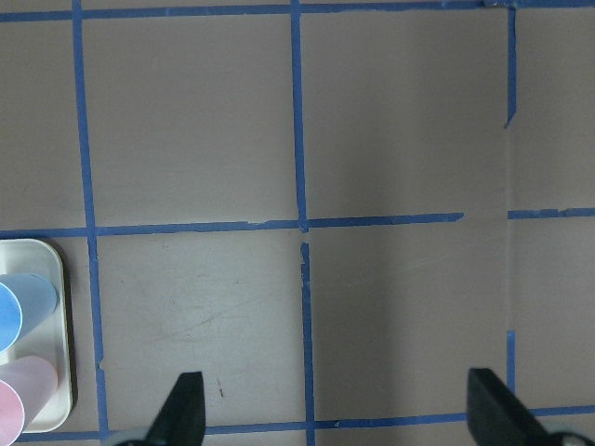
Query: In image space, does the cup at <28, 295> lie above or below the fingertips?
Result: above
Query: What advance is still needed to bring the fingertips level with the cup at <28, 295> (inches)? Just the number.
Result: 11
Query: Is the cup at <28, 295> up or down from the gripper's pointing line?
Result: down
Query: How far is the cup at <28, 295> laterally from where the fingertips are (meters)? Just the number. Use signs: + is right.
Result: -0.29
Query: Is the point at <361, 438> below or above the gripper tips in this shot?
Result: below
